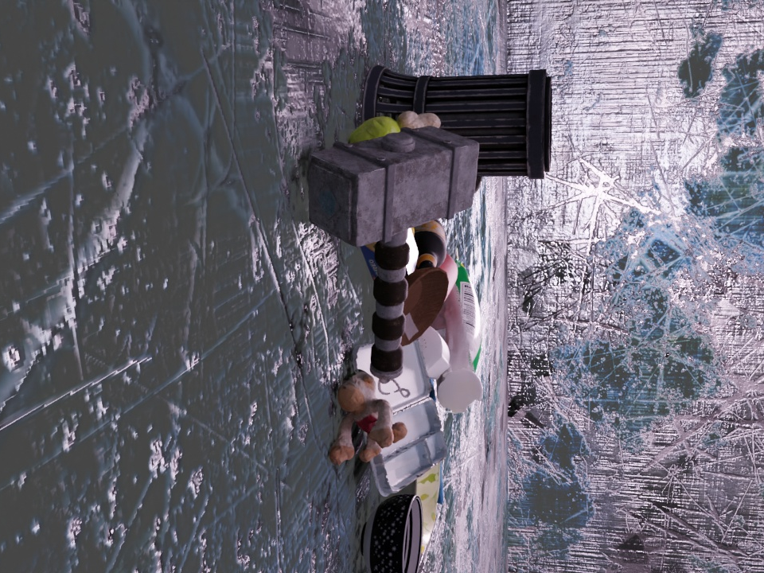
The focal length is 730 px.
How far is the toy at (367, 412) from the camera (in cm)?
82.0
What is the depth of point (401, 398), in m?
0.936
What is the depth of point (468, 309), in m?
1.380
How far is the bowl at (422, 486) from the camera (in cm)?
109.3
